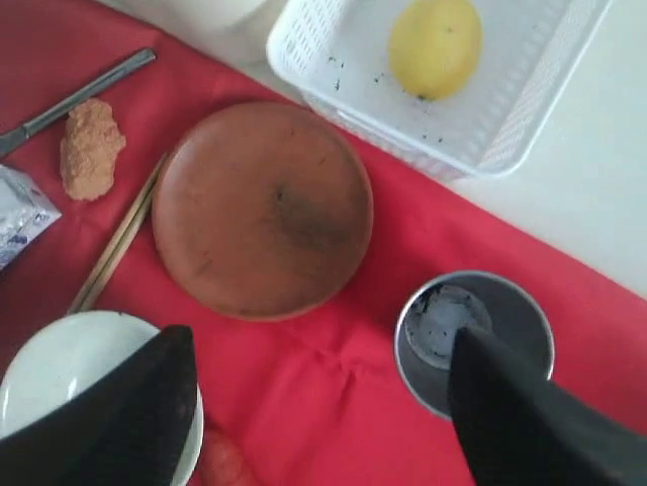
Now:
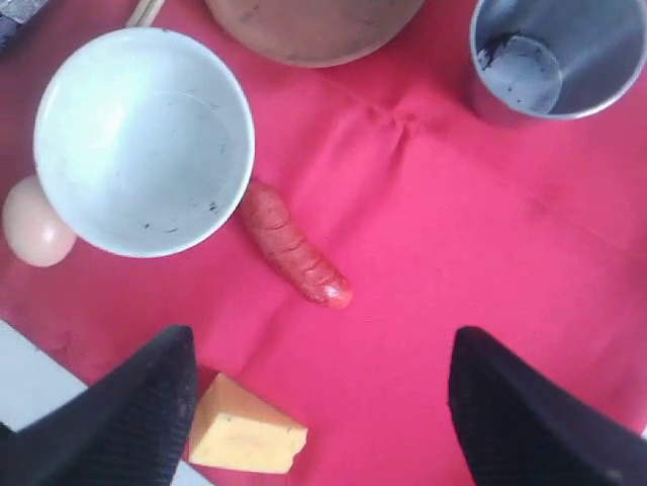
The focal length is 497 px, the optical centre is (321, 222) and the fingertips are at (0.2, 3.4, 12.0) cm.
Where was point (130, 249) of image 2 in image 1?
out of view
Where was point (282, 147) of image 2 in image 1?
[233, 394]
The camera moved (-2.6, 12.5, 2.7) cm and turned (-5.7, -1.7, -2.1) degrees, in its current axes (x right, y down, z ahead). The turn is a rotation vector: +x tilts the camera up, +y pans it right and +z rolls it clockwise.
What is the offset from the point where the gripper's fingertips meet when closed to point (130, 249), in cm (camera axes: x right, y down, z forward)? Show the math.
Same point in image 1: out of view, so can't triangulate
Depth by eye ~ 28.0 cm
Right of the camera ~ -10.6 cm
Down from the camera ~ 1.5 cm
From the fingertips = (right, down, depth) - fingertips = (-10.6, 1.5, 28.0) - (0.2, 3.4, 12.0) = (-10.8, -1.9, 16.0) cm
Between the fingers? no
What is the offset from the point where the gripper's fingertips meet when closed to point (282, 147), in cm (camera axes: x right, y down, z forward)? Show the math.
Same point in image 1: (233, 394)
Lens distortion: small
With the camera's turn undone = (233, 394) rotated by (5.7, 1.7, 2.1) degrees = (245, 337)
Disparity in y = 337 - 147 = 190 px
Pixels from centre = 337 - 222 = 115 px
Depth = (focal length * move down - pixels from centre * move ahead) / disparity = (497 * 12.5 - 115 * 2.7) / 190 = (6212.5 - 310.5) / 190 = 5902 / 190 = 31.1 cm
Right of the camera = (x - centre x) * depth / focal length = (282 - 321) * 31.1 / 497 = -2.4 cm
Down from the camera = (y - centre y) * depth / focal length = (147 - 222) * 31.1 / 497 = -4.7 cm
From the fingertips = (right, down, depth) - fingertips = (-2.4, -4.7, 31.1) - (0.2, 3.4, 12.0) = (-2.6, -8.1, 19.1) cm
Between the fingers? no
